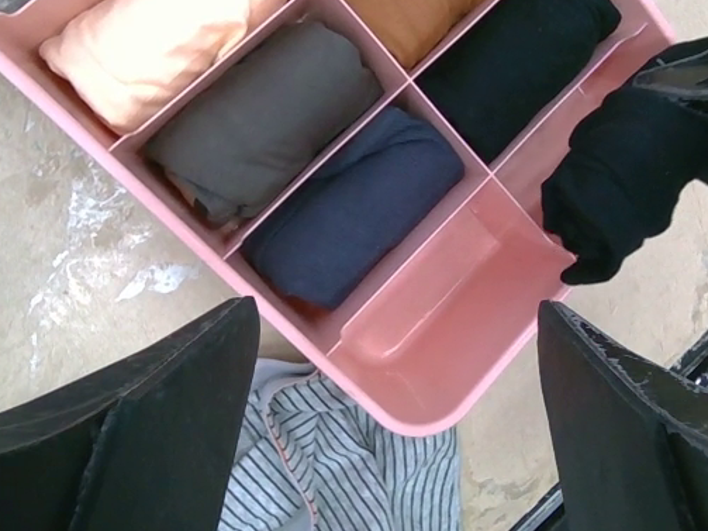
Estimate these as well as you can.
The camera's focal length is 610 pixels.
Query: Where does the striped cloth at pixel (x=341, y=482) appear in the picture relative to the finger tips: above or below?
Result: below
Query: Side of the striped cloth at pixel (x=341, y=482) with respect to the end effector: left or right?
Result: left
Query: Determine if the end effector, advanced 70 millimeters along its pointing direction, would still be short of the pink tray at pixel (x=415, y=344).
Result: yes
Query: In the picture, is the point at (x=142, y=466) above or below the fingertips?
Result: below
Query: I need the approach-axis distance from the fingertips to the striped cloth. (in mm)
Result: 31
